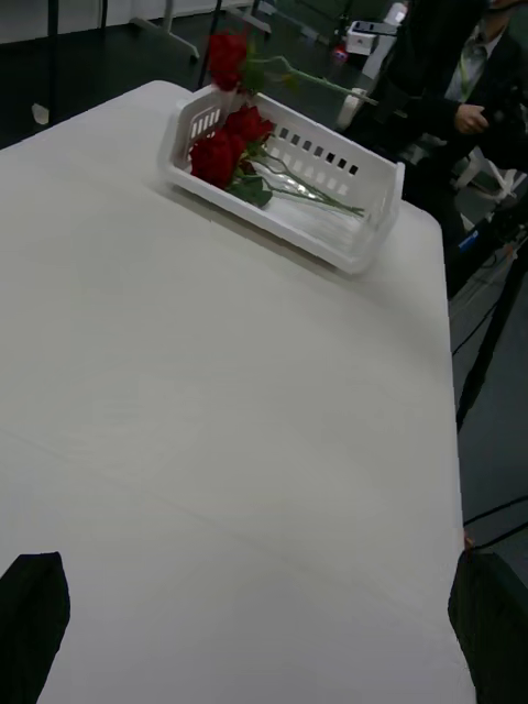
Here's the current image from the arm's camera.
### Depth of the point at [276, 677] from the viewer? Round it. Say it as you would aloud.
Thirty-two centimetres

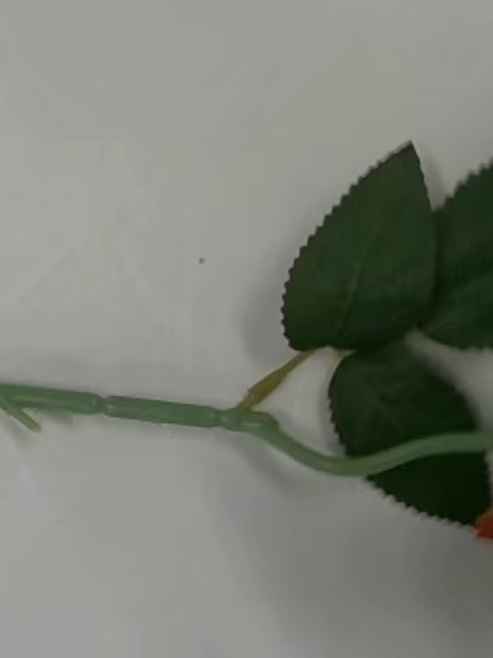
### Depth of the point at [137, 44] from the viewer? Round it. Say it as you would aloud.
Twenty centimetres

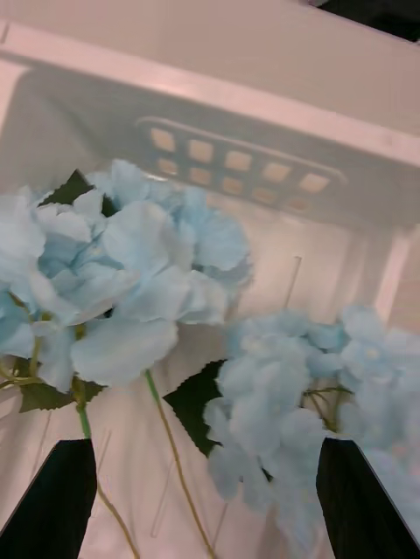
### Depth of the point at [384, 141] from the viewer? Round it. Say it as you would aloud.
Seventeen centimetres

